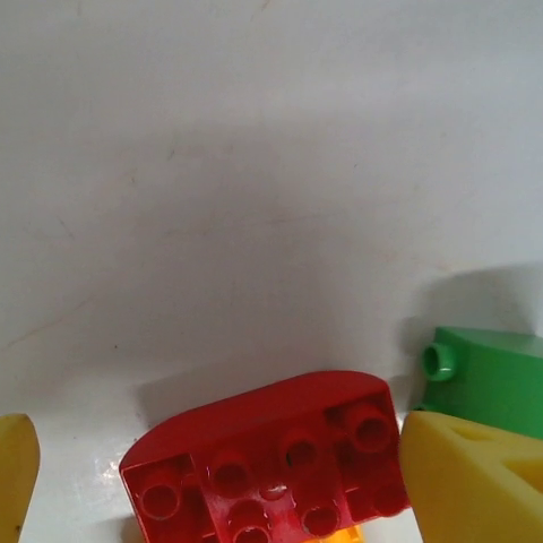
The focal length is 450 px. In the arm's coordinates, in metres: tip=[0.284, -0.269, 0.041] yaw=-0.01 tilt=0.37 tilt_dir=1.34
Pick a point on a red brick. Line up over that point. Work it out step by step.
Red brick: at (267, 465)
Going straight down, the gripper lands at: (215, 426)
Error right in the image ≈ 0.011 m
Error up in the image ≈ -0.009 m
Image right, in the arm's axes = (cos(yaw), sin(yaw)) = (cos(-0.01), sin(-0.01)) = (1.000, -0.010)
Image up, in the arm's axes = (-sin(yaw), cos(yaw)) = (0.010, 1.000)
Move = error right × image right + error up × image up = 0.011 × (1.000, -0.010) + (-0.009) × (0.010, 1.000) = (0.011, -0.009) m
New position = tip + move = (0.284, -0.269) + (0.011, -0.009) = (0.295, -0.278) m
Distance to move = √(0.011² + (-0.009)²) = 0.014 m
Lined up before the move (within 0.02 m)? 0.014 < 0.02, so yes
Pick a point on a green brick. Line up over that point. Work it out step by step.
Green brick: at (508, 379)
Going straight down, the gripper lands at: (215, 426)
Error right in the image ≈ 0.062 m
Error up in the image ≈ 0.011 m
Image right, in the arm's axes = (cos(yaw), sin(yaw)) = (cos(-0.01), sin(-0.01)) = (1.000, -0.010)
Image up, in the arm's axes = (-sin(yaw), cos(yaw)) = (0.010, 1.000)
Move = error right × image right + error up × image up = 0.062 × (1.000, -0.010) + 0.011 × (0.010, 1.000) = (0.062, 0.010) m
New position = tip + move = (0.284, -0.269) + (0.062, 0.010) = (0.346, -0.259) m
Distance to move = √(0.062² + 0.010²) = 0.063 m
Lined up before the move (within 0.02 m)? 0.063 ≥ 0.02, so no
